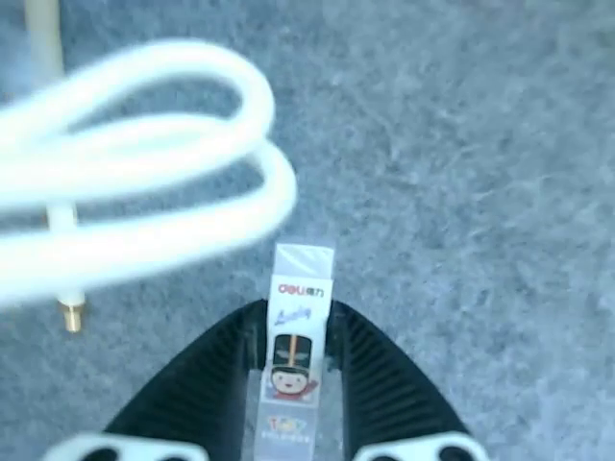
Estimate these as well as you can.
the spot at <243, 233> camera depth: 0.17m
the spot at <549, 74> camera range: 0.15m
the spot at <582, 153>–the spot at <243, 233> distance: 0.13m
